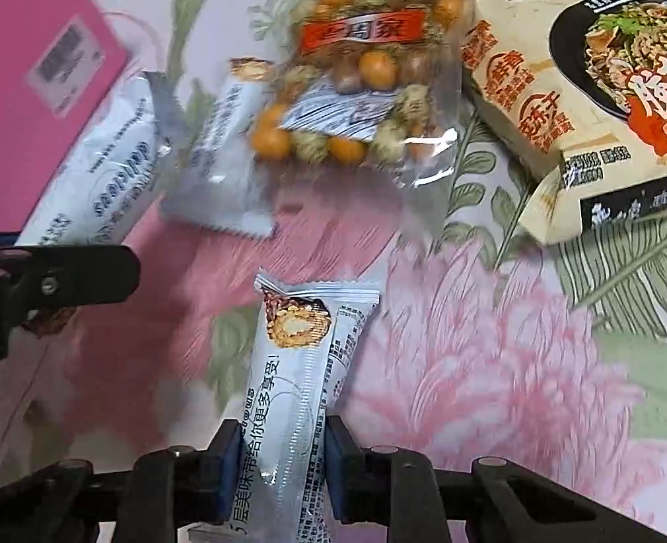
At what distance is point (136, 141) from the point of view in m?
0.146

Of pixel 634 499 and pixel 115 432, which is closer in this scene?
pixel 634 499

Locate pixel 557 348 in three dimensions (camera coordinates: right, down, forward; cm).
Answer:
(8.8, 2.8, 17.6)

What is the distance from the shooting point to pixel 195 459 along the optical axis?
9.9 centimetres

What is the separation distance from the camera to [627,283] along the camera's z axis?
18.2 cm

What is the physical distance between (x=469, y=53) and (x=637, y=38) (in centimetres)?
8.6

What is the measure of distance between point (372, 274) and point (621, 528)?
14.6 cm

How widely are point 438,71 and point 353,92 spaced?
0.115 feet

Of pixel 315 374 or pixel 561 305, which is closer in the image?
pixel 315 374

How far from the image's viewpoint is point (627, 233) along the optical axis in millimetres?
190

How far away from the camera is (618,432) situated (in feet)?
0.521

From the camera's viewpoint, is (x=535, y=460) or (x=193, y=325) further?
(x=193, y=325)

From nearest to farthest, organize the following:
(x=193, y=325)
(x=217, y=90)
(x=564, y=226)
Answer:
1. (x=564, y=226)
2. (x=193, y=325)
3. (x=217, y=90)

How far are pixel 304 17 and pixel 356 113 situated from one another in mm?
75

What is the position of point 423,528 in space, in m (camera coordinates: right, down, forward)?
(0.015, 0.039, 0.067)

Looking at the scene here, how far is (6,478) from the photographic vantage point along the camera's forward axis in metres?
0.171

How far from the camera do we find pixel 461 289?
0.623 ft

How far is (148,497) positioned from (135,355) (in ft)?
0.412

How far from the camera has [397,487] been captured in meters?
0.084

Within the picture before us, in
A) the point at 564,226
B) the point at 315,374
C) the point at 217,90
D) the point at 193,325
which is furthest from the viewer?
the point at 217,90

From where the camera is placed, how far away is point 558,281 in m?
0.186

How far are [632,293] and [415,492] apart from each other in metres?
0.152

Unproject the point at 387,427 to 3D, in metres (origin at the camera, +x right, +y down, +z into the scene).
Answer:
(0.020, 0.056, 0.172)
